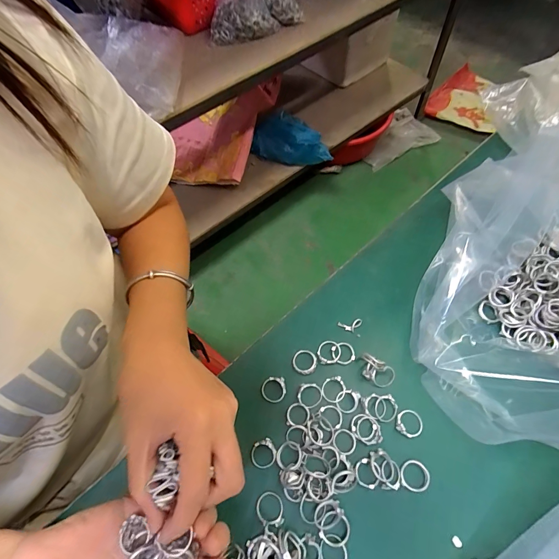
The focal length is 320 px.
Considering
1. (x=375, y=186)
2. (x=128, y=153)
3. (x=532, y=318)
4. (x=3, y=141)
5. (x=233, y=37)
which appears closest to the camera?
(x=3, y=141)

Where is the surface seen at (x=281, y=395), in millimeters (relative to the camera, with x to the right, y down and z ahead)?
(2, 105, 292)

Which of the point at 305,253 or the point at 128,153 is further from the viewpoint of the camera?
the point at 305,253

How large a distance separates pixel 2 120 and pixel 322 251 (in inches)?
43.08

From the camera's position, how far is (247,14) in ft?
2.520

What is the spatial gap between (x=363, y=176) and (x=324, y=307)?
3.751 feet

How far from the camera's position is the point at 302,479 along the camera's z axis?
25.5 cm

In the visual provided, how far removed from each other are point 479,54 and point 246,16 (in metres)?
1.352

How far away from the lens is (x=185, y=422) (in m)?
0.185

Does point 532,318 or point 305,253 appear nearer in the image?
point 532,318

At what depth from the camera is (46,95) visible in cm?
17.8

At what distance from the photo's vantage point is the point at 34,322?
0.189m

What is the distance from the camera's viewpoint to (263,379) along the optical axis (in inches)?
11.85

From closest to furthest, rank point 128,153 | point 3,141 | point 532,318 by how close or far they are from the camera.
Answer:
point 3,141 < point 128,153 < point 532,318

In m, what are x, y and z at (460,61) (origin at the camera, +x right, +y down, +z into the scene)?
(0.887, -1.064, 1.587)

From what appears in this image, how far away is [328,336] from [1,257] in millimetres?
254

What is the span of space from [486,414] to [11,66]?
394 millimetres

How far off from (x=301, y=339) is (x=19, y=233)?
0.231m

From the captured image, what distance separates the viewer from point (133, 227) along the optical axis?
1.066 feet

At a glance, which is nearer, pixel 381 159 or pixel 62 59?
pixel 62 59

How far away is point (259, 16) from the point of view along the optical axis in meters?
0.776

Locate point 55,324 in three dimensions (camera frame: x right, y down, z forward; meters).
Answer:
(-0.139, 0.028, 0.201)

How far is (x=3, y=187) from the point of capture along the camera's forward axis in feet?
0.567
